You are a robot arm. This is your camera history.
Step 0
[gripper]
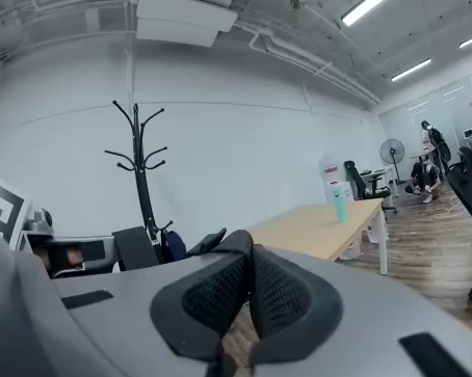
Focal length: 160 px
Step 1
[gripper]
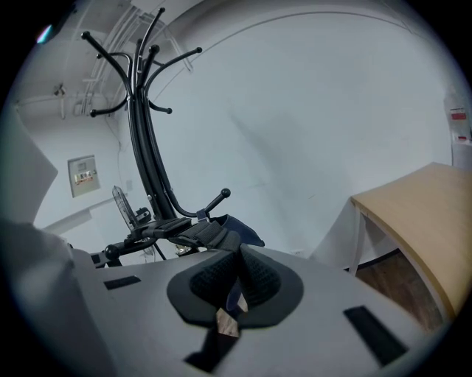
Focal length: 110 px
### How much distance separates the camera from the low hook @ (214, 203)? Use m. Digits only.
0.24

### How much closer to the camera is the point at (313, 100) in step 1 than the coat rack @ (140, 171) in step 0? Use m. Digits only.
0.38

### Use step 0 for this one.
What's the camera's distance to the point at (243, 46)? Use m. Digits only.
2.20

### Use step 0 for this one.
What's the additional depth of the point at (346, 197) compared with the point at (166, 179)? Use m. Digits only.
0.68

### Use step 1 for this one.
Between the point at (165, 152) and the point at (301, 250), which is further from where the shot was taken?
point at (165, 152)

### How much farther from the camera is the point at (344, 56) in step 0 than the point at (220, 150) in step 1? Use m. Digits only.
1.99

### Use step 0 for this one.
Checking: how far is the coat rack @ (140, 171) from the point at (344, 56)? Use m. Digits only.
5.16

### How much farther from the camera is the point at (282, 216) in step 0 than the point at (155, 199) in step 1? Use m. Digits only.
1.61

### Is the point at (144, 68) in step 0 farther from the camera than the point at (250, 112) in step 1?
yes

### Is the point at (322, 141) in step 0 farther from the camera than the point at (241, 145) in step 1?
yes

